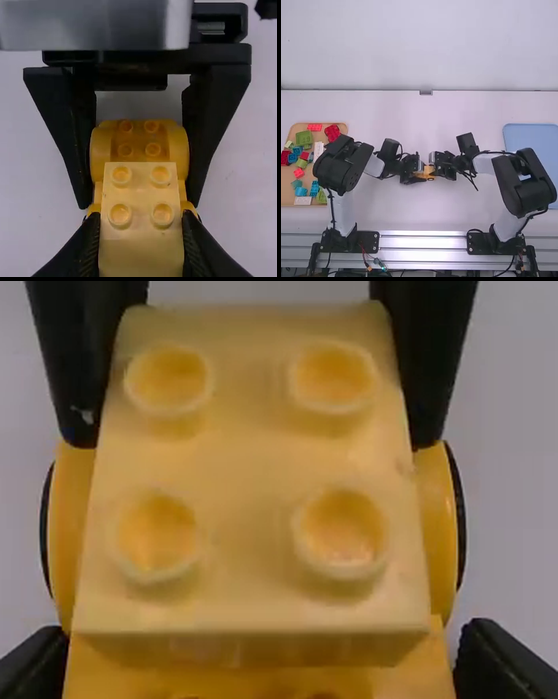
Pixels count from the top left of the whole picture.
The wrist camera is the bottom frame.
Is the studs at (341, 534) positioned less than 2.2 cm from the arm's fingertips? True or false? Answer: false
